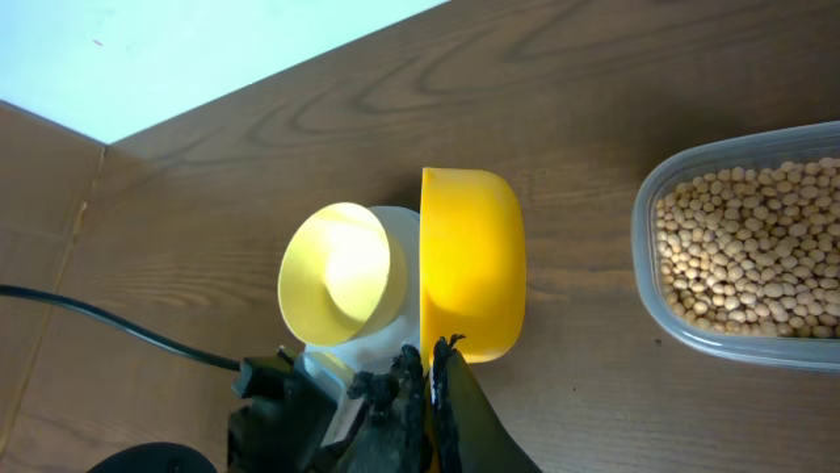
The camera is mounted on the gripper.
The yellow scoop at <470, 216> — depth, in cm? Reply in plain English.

The distance from the camera to the yellow scoop at <470, 216> is 11.3 cm.

